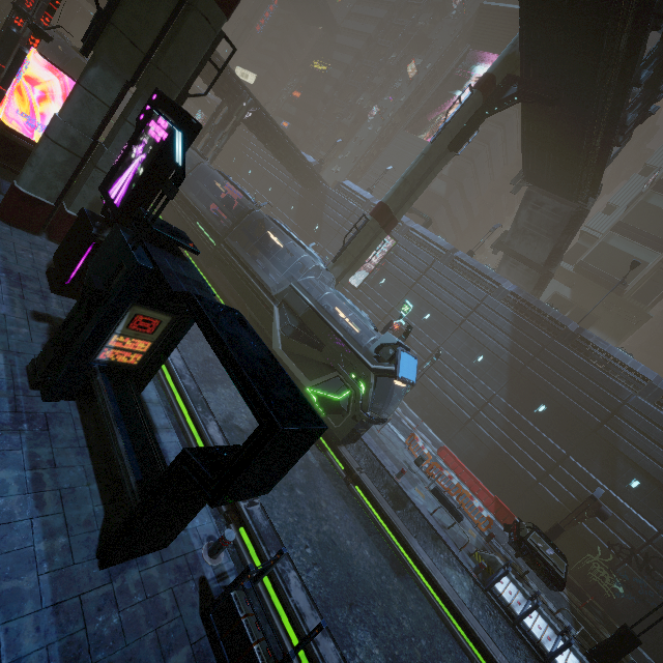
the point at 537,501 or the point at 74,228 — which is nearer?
the point at 74,228

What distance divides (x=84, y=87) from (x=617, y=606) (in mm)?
36555

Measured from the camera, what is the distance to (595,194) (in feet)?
77.0

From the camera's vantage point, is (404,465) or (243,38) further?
(243,38)

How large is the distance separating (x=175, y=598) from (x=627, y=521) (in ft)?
91.9

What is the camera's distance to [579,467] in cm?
2309

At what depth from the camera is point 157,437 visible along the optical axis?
763cm

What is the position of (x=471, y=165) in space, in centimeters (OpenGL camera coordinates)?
(2054, 2433, -4850)

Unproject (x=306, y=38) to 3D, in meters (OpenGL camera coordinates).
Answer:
(-5.76, 66.43, -75.25)

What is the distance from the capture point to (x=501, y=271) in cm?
3547

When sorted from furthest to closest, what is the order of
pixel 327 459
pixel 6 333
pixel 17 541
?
pixel 327 459, pixel 6 333, pixel 17 541

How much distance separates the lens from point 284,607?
7.32 m

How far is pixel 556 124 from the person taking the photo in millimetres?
19781

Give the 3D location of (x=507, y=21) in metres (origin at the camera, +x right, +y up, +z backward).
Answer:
(23.47, 41.47, -44.31)

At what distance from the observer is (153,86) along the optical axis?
1023 cm

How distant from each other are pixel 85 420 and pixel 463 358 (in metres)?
27.5

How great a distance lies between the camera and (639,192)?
136 feet

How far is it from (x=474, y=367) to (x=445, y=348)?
289 centimetres

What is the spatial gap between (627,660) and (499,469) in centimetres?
1081

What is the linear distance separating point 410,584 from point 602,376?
2128 centimetres

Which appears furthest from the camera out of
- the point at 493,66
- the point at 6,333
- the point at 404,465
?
the point at 493,66

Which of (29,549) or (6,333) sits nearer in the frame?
(29,549)

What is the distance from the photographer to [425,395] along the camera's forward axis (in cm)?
2964
